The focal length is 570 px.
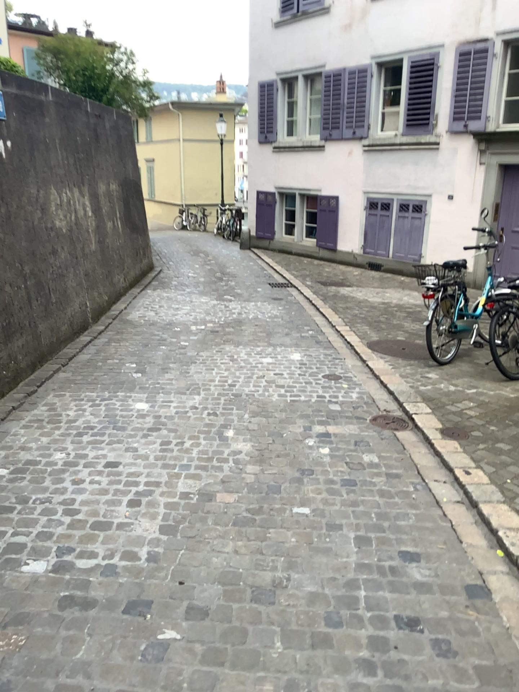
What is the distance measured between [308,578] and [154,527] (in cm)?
75

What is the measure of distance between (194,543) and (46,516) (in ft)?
2.40

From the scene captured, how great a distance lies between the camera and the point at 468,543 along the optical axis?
8.64 ft

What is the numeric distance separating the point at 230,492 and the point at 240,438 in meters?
0.68

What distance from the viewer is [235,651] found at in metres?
1.92

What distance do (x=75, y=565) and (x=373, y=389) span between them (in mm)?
2876

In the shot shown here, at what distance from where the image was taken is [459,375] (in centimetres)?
487

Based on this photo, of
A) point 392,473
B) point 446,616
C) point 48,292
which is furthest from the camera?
point 48,292

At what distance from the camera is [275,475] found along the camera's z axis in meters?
3.16

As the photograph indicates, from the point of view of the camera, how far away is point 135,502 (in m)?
2.81

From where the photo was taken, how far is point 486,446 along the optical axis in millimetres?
3523

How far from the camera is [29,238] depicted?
187 inches

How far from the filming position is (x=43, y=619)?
6.65 ft

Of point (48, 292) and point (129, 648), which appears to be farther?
point (48, 292)

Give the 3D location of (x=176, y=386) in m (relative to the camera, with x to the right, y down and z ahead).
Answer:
(-0.64, 0.37, 4.41)

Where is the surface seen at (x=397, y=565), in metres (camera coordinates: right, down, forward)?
(0.60, 0.97, 2.44)

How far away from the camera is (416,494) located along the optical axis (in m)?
3.04

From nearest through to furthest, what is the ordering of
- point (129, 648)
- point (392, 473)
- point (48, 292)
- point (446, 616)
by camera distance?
point (129, 648)
point (446, 616)
point (392, 473)
point (48, 292)

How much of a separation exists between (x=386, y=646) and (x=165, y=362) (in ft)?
10.9

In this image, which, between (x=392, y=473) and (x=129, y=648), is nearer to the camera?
(x=129, y=648)

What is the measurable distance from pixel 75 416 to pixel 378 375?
252cm

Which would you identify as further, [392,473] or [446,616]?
[392,473]

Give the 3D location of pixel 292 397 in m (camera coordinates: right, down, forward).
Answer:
(0.26, 0.45, 4.36)
